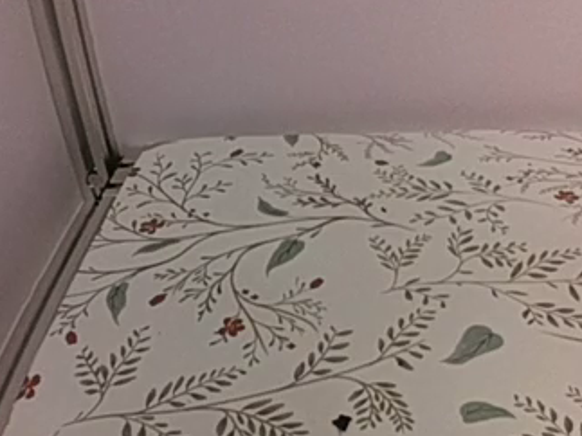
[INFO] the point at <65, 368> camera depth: 28.6 cm
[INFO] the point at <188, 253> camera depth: 35.1 cm
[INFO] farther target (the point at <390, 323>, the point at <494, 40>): the point at <494, 40>
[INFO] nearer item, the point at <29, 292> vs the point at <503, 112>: the point at <29, 292>
